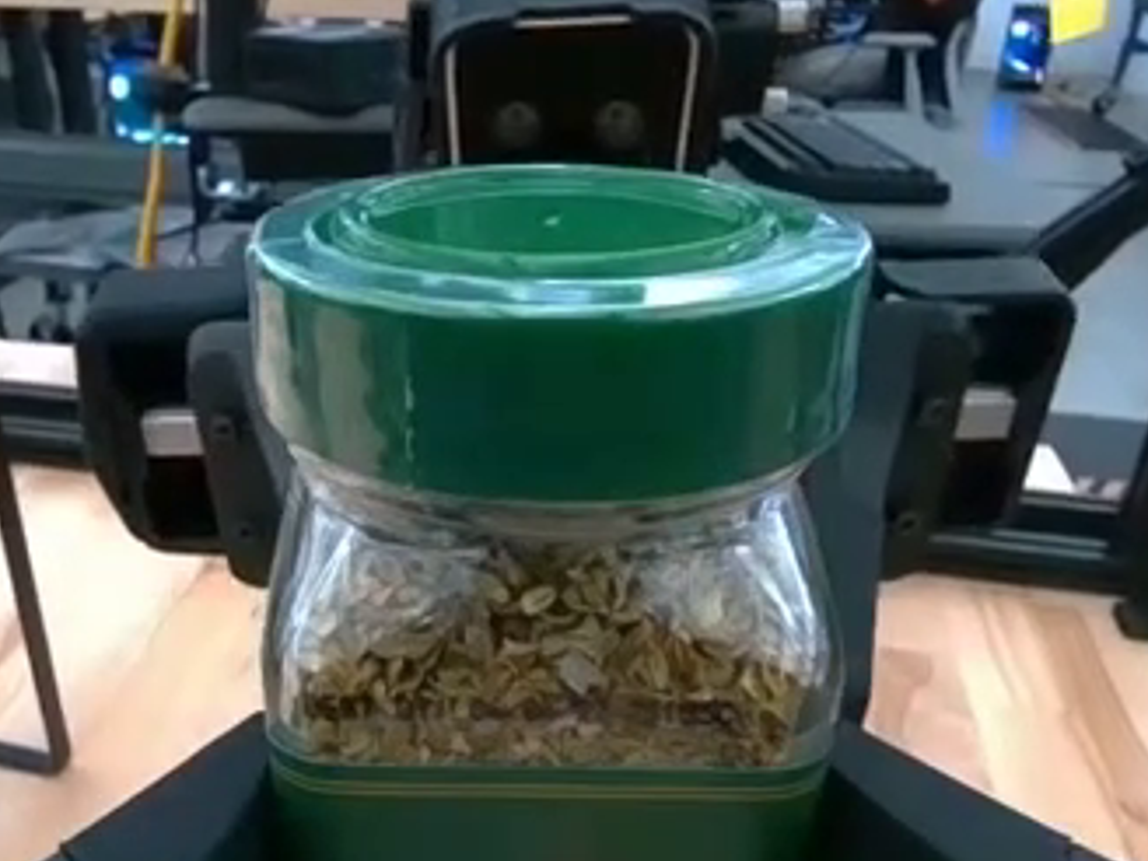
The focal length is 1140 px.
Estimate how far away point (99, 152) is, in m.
2.28
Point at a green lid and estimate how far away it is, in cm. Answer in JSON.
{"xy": [558, 334], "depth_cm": 6.3}
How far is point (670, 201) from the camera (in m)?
0.09
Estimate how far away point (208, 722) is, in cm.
45.9
